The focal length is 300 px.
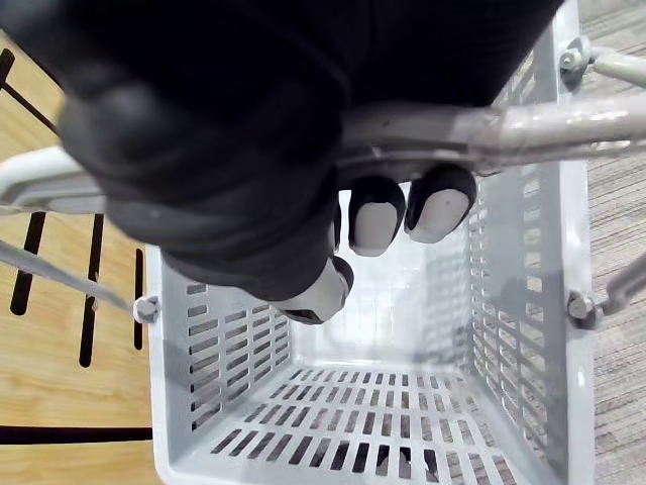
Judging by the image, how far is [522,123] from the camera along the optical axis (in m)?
0.06

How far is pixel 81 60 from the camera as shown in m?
0.04

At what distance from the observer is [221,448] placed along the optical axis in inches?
9.60

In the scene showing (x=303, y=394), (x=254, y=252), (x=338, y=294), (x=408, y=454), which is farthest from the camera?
(x=303, y=394)

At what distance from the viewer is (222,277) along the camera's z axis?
71 millimetres

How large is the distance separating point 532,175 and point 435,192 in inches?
5.68

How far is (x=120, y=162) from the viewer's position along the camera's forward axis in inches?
1.73

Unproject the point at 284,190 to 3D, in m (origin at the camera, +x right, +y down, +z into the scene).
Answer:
(-0.005, -0.011, 0.054)

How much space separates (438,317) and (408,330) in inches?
1.49

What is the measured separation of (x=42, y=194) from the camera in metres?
0.08

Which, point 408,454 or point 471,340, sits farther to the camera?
point 471,340

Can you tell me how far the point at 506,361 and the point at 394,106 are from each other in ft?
0.79

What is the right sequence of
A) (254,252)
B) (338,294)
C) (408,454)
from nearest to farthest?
(254,252) → (338,294) → (408,454)

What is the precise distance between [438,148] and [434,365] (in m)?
0.34

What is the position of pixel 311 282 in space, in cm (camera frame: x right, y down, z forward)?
(-0.1, 0.8, 8.5)

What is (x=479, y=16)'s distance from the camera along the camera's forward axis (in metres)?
0.05

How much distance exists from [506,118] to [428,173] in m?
0.02

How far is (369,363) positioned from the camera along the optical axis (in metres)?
0.37

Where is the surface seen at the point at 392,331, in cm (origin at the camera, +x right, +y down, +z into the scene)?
(9.3, 9.3, 36.8)

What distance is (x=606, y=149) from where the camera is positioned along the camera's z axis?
63 mm

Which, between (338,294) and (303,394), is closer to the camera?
(338,294)

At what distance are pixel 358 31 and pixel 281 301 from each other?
0.214 ft

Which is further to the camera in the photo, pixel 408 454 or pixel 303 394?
pixel 303 394
